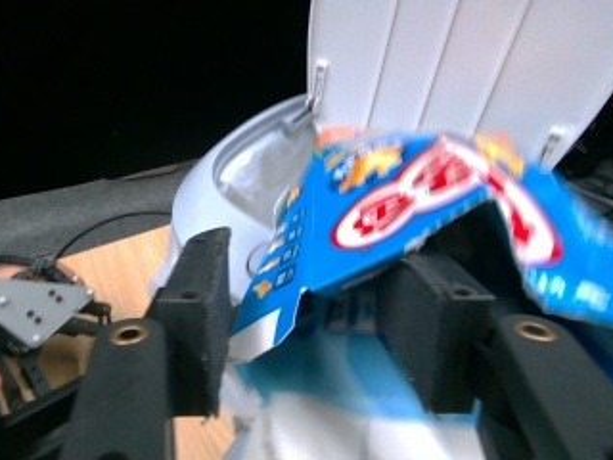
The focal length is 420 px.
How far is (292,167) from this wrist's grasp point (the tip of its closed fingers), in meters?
0.194

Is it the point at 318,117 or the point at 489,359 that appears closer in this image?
the point at 489,359

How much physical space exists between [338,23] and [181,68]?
1.221 meters

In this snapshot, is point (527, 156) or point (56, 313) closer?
point (527, 156)

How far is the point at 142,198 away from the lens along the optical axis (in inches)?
60.19

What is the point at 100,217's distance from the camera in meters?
1.437

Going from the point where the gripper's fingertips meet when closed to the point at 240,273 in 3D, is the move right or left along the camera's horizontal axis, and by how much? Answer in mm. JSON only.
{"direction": "left", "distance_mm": 27}

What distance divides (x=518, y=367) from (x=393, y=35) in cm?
23.3

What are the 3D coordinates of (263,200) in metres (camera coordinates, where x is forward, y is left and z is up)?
(0.270, 0.029, 0.019)

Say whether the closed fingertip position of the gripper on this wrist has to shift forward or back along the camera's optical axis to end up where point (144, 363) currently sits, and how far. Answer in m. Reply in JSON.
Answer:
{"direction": "back", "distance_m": 0.053}

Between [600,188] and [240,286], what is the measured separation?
84.50 inches

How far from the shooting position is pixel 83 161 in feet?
4.396

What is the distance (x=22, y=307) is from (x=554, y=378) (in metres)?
0.335

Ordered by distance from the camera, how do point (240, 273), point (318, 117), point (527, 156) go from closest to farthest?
point (240, 273), point (527, 156), point (318, 117)

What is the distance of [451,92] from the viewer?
0.826 ft

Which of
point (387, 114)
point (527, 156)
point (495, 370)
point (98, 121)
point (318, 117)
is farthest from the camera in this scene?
point (98, 121)

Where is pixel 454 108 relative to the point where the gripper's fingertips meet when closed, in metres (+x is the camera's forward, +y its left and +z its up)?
(0.142, -0.089, 0.079)

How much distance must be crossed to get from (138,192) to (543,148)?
1522 mm

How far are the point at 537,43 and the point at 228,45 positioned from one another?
132.8 cm

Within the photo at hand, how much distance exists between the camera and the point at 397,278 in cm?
9.3

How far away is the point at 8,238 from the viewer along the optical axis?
1.319 metres

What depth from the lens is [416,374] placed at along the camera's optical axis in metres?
0.086

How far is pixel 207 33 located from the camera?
4.318 ft

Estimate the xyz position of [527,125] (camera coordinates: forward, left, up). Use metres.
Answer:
(0.239, -0.120, 0.057)

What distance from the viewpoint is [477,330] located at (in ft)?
0.256

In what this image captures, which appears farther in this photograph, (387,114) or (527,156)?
(387,114)

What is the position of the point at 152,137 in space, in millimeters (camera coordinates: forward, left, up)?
(1418, 542, 327)
